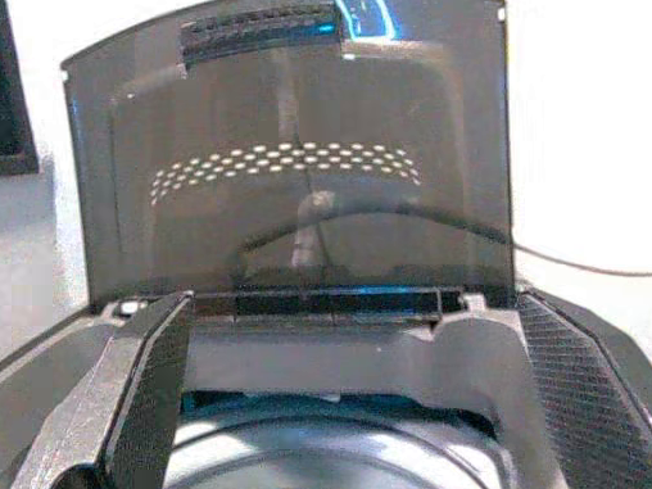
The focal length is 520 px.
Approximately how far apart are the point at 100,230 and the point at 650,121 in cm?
59.7

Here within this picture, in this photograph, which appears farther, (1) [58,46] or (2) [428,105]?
(1) [58,46]

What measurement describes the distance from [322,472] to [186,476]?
0.138 m

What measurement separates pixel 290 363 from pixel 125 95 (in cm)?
30.3

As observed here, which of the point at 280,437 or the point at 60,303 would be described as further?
the point at 60,303

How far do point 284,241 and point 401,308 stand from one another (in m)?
0.128

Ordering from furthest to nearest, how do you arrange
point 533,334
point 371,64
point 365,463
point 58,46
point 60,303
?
point 60,303 > point 58,46 > point 365,463 > point 371,64 > point 533,334

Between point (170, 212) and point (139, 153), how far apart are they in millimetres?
65

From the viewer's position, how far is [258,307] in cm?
49.5

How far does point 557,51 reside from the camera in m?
0.562

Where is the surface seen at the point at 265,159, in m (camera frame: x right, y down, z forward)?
(-0.058, -0.080, 0.488)

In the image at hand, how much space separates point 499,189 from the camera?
0.449m

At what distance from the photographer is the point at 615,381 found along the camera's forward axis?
0.079 m

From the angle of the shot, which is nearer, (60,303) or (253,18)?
(253,18)

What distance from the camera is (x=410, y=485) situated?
1.600 ft

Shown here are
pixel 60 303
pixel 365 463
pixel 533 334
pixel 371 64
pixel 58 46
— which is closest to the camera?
pixel 533 334

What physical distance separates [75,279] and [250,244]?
343 mm

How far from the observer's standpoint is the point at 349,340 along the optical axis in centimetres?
47.1

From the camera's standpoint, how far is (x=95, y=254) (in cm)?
52.2

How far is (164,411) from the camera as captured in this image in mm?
89

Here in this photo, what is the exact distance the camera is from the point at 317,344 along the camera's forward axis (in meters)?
0.477

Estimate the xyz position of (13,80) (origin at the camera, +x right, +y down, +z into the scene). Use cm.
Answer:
(-38.5, -20.2, 61.4)

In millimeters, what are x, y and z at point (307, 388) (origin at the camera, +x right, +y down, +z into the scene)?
(-18, 135, 489)
